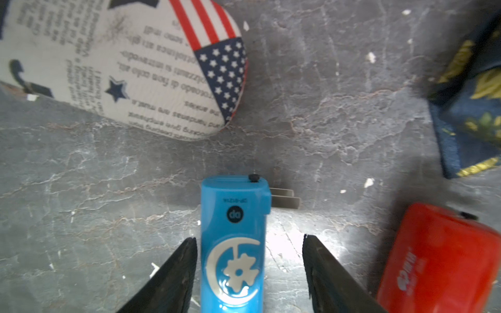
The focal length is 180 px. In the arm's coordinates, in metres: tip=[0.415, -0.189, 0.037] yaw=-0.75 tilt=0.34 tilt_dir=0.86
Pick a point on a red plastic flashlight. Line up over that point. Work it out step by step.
Red plastic flashlight: at (439, 257)
Spot straight below the gripper: (250, 248)
Error right in the picture ≈ 0.089 m
Error up in the picture ≈ 0.005 m (measured in the arm's xy plane; from this camera angle, the point appears below the landing spot)
Picture right, in the arm's axes = (cos(yaw), sin(yaw)) = (cos(-0.75), sin(-0.75)) = (0.732, -0.682)
Picture up, in the arm's axes = (-sin(yaw), cos(yaw)) = (0.682, 0.732)
Move = error right * picture right + error up * picture up = 0.089 * (0.732, -0.682) + 0.005 * (0.682, 0.732) = (0.069, -0.057) m
Target = tip + move = (0.415, -0.189) + (0.069, -0.057) = (0.484, -0.246) m
Distance to move = sqrt(0.069^2 + (-0.057)^2) = 0.089 m
Lined up to begin with (within 0.02 m)? 0.089 >= 0.02, so no
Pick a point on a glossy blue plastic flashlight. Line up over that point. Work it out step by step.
Glossy blue plastic flashlight: at (234, 216)
Spot straight below the gripper: (250, 248)
Error right in the picture ≈ -0.007 m
Error up in the picture ≈ 0.024 m
Picture right, in the arm's axes = (cos(yaw), sin(yaw)) = (cos(-0.75), sin(-0.75)) = (0.732, -0.682)
Picture up, in the arm's axes = (-sin(yaw), cos(yaw)) = (0.682, 0.732)
Move = error right * picture right + error up * picture up = -0.007 * (0.732, -0.682) + 0.024 * (0.682, 0.732) = (0.011, 0.022) m
Target = tip + move = (0.415, -0.189) + (0.011, 0.022) = (0.426, -0.167) m
Distance to move = sqrt(0.011^2 + 0.022^2) = 0.025 m
Lined up to begin with (within 0.02 m)? 0.025 >= 0.02, so no
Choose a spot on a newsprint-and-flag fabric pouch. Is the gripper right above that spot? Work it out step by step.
Newsprint-and-flag fabric pouch: at (136, 68)
Spot straight below the gripper: (250, 248)
Error right in the picture ≈ -0.042 m
Error up in the picture ≈ 0.082 m
Picture right, in the arm's axes = (cos(yaw), sin(yaw)) = (cos(-0.75), sin(-0.75)) = (0.732, -0.682)
Picture up, in the arm's axes = (-sin(yaw), cos(yaw)) = (0.682, 0.732)
Move = error right * picture right + error up * picture up = -0.042 * (0.732, -0.682) + 0.082 * (0.682, 0.732) = (0.025, 0.089) m
Target = tip + move = (0.415, -0.189) + (0.025, 0.089) = (0.440, -0.100) m
Distance to move = sqrt(0.025^2 + 0.089^2) = 0.092 m
Lined up (within 0.02 m)? 0.092 >= 0.02, so no
